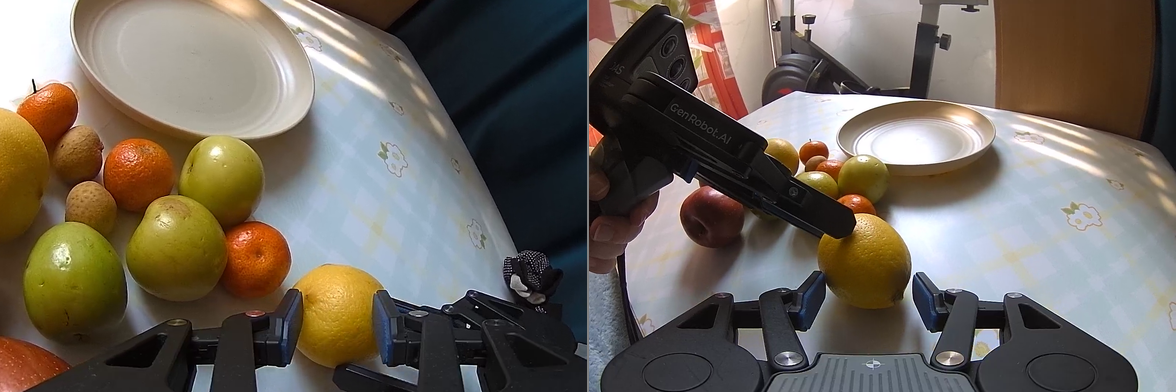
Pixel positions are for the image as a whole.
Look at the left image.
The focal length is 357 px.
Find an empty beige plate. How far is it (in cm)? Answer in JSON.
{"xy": [189, 50], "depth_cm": 22.8}
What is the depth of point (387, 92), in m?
0.42
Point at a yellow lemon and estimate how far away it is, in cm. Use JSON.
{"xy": [335, 310], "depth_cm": 15.6}
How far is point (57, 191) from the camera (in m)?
0.13
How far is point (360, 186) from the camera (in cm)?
29.5
